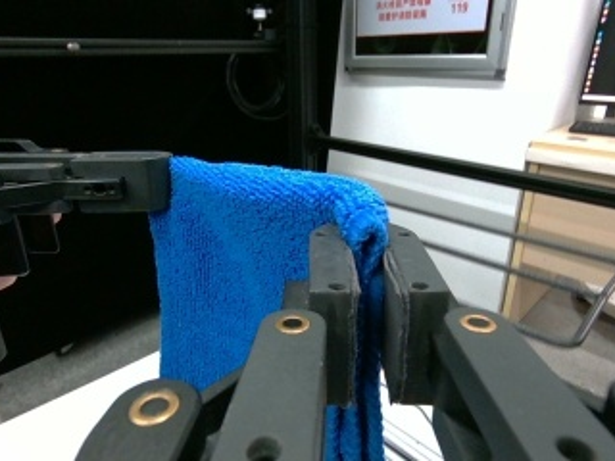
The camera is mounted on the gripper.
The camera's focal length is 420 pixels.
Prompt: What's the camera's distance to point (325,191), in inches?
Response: Approximately 4.7 in

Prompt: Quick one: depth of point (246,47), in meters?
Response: Approximately 1.368 m

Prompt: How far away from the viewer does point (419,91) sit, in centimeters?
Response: Approximately 144.9 cm

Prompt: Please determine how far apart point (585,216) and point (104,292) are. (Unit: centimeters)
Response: Approximately 162.0 cm

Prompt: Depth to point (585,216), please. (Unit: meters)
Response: Approximately 1.224 m

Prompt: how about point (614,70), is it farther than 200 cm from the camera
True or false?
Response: False

